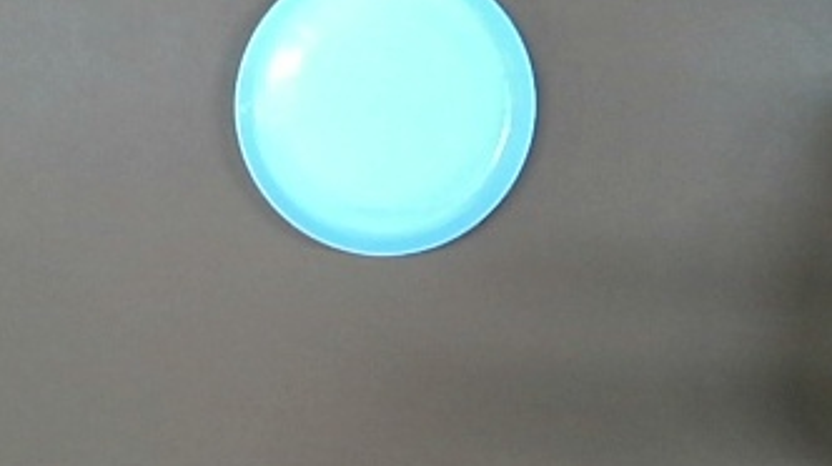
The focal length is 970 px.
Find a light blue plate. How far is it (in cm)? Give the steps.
Location: (387, 83)
Endpoints: (236, 105), (535, 105)
Size in the image = 535 - 236 = 299 px
Real size ≈ 18.5 cm
Depth = focal length × real size / size in the image = 970 × 18.5 / 299 = 60.0 cm
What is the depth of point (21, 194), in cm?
64.0
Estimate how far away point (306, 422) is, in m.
0.641
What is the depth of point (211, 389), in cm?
64.3
